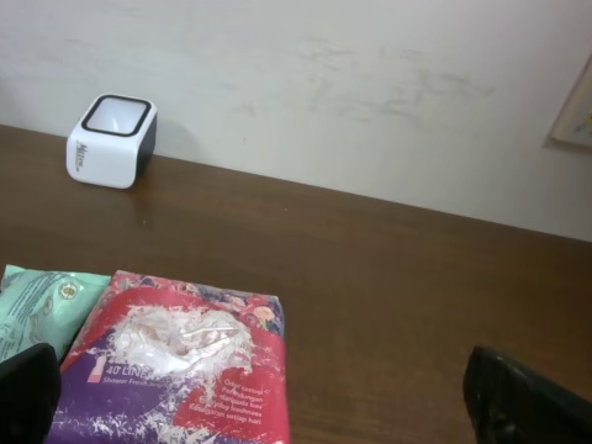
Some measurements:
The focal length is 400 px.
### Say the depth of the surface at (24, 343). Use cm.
23.2 centimetres.

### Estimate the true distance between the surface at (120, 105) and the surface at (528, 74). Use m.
0.548 metres.

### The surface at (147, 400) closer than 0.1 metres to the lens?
No.

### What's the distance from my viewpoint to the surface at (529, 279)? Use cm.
52.6 centimetres.

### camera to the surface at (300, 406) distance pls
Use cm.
28.5 centimetres.

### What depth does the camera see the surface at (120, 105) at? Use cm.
52.4 centimetres.

